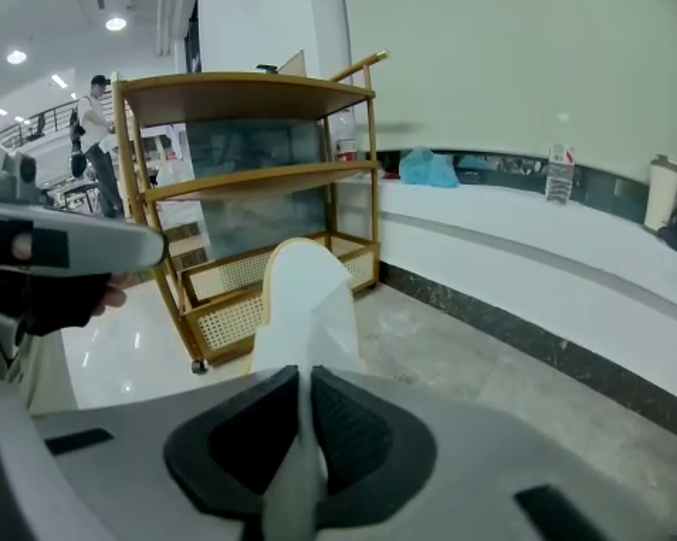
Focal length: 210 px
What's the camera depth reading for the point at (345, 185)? 83.8 cm
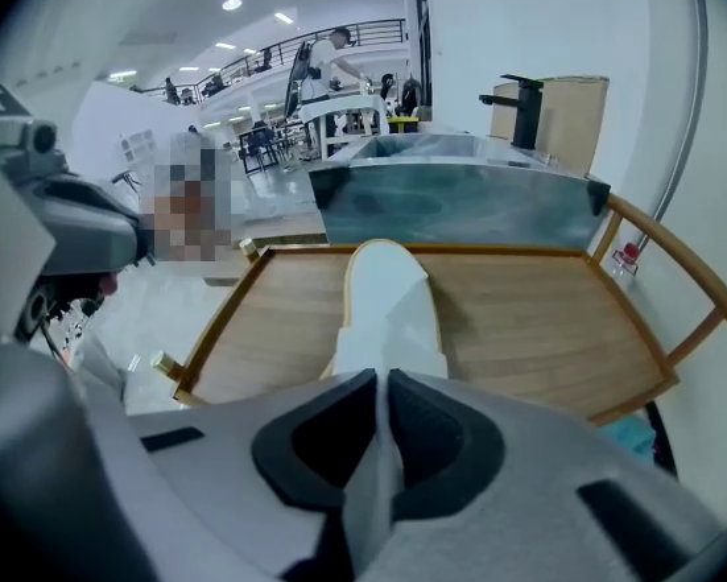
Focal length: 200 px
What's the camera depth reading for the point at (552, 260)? 26.6 cm
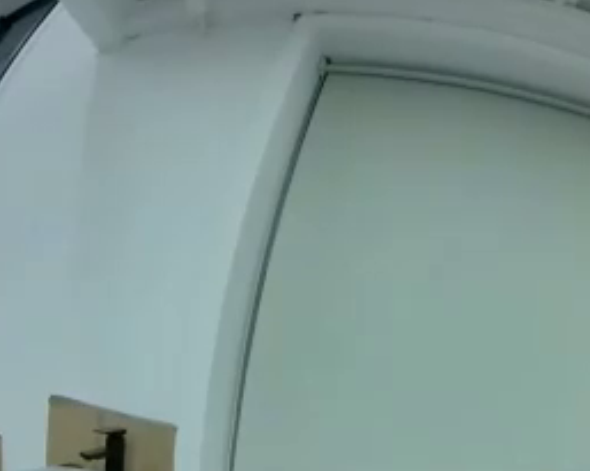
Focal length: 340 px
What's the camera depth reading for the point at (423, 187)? 134.0 cm
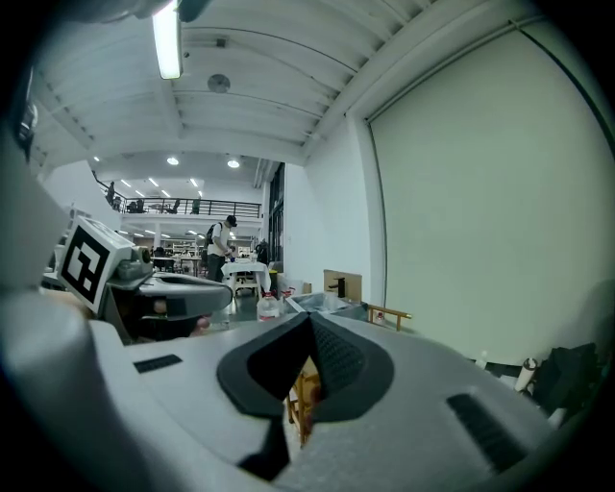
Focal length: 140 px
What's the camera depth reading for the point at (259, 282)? 209.8 cm
